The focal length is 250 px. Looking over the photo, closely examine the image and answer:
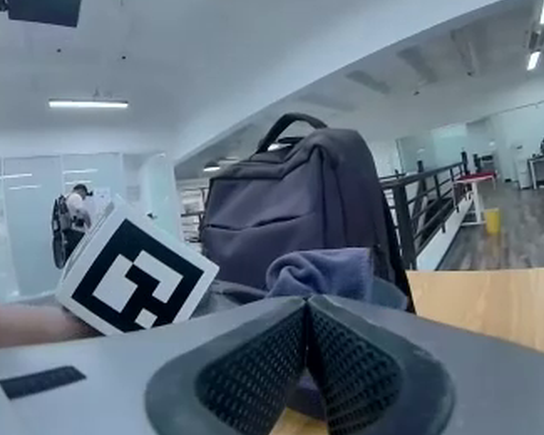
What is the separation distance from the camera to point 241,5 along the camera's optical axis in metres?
2.65

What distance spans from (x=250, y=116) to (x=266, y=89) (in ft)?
1.54

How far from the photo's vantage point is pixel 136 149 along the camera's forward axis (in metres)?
4.75

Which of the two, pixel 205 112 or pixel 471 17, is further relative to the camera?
pixel 205 112

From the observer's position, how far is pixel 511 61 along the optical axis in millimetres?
3290

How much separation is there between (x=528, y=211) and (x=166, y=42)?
20.623ft

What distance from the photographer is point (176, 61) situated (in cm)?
377.9

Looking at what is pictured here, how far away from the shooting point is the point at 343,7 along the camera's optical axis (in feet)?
6.14

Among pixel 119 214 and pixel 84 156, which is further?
pixel 84 156

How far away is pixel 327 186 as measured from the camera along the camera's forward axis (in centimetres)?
27.7

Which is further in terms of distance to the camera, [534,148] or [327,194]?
[534,148]

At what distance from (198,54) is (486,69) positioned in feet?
19.75

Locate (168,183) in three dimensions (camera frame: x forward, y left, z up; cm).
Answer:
(520.7, 218.9, 67.1)

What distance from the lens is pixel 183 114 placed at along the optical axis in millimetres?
4691

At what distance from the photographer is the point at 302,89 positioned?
2.52 m

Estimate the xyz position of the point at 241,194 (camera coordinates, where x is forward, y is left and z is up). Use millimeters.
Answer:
(418, 50, 36)

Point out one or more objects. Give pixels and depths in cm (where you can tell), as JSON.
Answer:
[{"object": "backpack", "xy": [297, 198], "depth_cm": 31.6}, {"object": "cloth", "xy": [322, 271]}]

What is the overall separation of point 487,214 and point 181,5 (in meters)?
4.96
